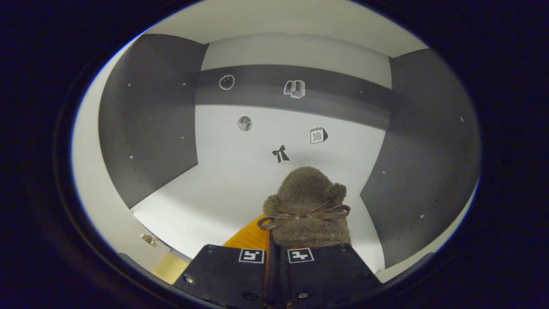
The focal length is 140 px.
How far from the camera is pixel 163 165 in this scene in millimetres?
245

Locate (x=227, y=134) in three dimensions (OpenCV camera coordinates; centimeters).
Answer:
(-12.3, -6.9, 33.7)

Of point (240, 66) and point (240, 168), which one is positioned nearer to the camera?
point (240, 66)

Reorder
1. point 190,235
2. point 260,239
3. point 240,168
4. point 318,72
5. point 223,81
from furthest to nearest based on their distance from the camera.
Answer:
point 240,168 > point 223,81 > point 318,72 > point 190,235 > point 260,239

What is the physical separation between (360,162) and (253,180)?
0.282 metres

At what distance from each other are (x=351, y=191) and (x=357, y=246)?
0.188m

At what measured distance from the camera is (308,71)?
0.241m

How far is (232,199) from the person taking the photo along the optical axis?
27.4cm

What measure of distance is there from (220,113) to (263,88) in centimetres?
13.2

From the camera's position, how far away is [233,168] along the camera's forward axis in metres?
0.374

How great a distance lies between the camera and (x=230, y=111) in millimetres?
311

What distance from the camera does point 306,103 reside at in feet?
0.896

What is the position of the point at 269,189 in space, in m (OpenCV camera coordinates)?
(-0.012, 0.087, 0.330)

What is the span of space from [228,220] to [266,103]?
0.942ft

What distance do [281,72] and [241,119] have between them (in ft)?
0.524

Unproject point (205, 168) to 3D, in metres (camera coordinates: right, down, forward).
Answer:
(-0.212, 0.036, 0.382)

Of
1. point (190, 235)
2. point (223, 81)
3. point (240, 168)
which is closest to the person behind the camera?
point (190, 235)

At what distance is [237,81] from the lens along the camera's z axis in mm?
278

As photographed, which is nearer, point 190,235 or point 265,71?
point 190,235

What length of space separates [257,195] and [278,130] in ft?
0.576

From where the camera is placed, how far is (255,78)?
10.62 inches

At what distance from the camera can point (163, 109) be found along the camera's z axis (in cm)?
20.7

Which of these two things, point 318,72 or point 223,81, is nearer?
point 318,72
